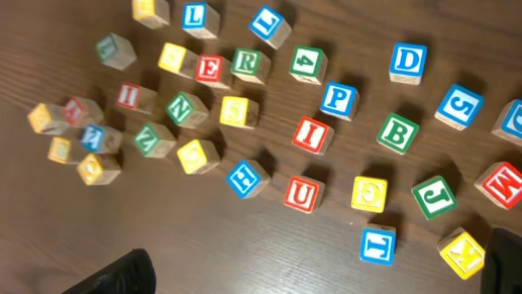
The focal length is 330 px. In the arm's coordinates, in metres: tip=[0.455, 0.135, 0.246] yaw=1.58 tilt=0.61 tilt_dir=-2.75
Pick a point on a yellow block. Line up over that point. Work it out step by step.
Yellow block: pixel (370, 187)
Going straight down, the gripper lands at: (371, 212)
Gap right in the image ≈ 0.001 m
Gap up in the image ≈ 0.026 m
Image right, in the arm's axes = (cos(yaw), sin(yaw)) = (cos(1.58), sin(1.58)) = (-0.009, 1.000)
Image up, in the arm's axes = (-sin(yaw), cos(yaw)) = (-1.000, -0.009)
Move = gap right * image right + gap up * image up = 0.001 * (-0.009, 1.000) + 0.026 * (-1.000, -0.009) = (-0.026, 0.001) m
New position = tip + move = (0.455, 0.135) + (-0.026, 0.001) = (0.429, 0.136) m
Length of the move = sqrt((-0.026)^2 + 0.001^2) = 0.026 m
Already lined up (within 0.02 m)? 0.026 >= 0.02, so no
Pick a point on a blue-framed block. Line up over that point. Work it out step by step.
Blue-framed block: pixel (377, 239)
Going straight down, the gripper lands at: (371, 212)
Gap right in the image ≈ 0.007 m
Gap up in the image ≈ -0.022 m
Image right, in the arm's axes = (cos(yaw), sin(yaw)) = (cos(1.58), sin(1.58)) = (-0.009, 1.000)
Image up, in the arm's axes = (-sin(yaw), cos(yaw)) = (-1.000, -0.009)
Move = gap right * image right + gap up * image up = 0.007 * (-0.009, 1.000) + (-0.022) * (-1.000, -0.009) = (0.022, 0.007) m
New position = tip + move = (0.455, 0.135) + (0.022, 0.007) = (0.477, 0.142) m
Length of the move = sqrt(0.022^2 + 0.007^2) = 0.023 m
Already lined up (within 0.02 m)? 0.023 >= 0.02, so no
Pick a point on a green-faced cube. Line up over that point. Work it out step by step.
Green-faced cube: pixel (433, 194)
Going straight down, the gripper lands at: (371, 212)
Gap right in the image ≈ 0.057 m
Gap up in the image ≈ 0.019 m
Image right, in the arm's axes = (cos(yaw), sin(yaw)) = (cos(1.58), sin(1.58)) = (-0.009, 1.000)
Image up, in the arm's axes = (-sin(yaw), cos(yaw)) = (-1.000, -0.009)
Move = gap right * image right + gap up * image up = 0.057 * (-0.009, 1.000) + 0.019 * (-1.000, -0.009) = (-0.020, 0.057) m
New position = tip + move = (0.455, 0.135) + (-0.020, 0.057) = (0.435, 0.192) m
Length of the move = sqrt((-0.020)^2 + 0.057^2) = 0.060 m
Already lined up (within 0.02 m)? 0.060 >= 0.02, so no
